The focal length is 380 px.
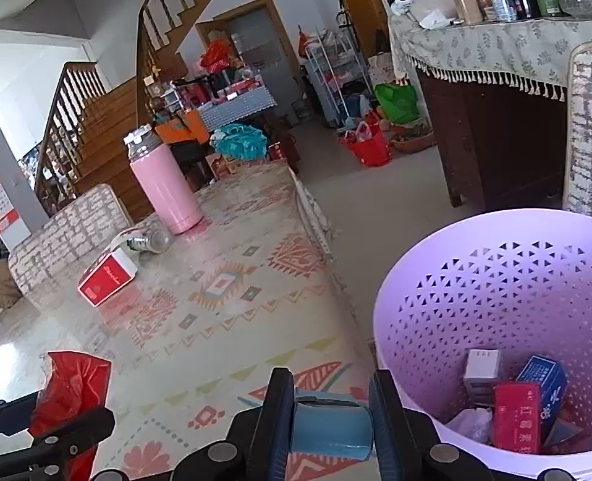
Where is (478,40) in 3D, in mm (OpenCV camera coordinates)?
(538, -632, 952)

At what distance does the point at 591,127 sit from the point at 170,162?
0.61 metres

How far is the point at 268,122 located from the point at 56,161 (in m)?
2.39

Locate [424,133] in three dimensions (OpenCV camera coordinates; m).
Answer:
(0.971, -0.844, 2.727)

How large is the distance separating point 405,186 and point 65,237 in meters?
1.88

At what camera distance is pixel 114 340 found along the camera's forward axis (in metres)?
0.40

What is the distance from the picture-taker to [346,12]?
3417 mm

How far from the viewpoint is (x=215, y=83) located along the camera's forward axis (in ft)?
10.51

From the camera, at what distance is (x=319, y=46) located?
12.004 ft

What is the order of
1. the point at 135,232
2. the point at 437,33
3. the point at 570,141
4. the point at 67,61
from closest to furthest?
the point at 570,141 → the point at 135,232 → the point at 437,33 → the point at 67,61

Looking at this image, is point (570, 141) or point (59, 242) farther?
point (59, 242)

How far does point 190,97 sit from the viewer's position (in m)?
3.14

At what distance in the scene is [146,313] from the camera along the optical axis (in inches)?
16.67

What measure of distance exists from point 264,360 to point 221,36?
4.92 meters

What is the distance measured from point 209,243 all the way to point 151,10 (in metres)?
5.25

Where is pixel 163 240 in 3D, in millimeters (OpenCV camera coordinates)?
(-210, -3, 577)

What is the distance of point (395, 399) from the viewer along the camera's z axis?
3.78 inches

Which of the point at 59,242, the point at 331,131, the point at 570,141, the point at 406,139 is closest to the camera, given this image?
the point at 570,141

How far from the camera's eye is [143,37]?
388.2 cm

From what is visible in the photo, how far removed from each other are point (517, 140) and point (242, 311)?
144.0 cm

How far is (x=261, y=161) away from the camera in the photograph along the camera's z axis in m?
2.76

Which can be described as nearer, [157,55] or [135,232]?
[135,232]

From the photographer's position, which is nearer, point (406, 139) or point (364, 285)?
point (364, 285)
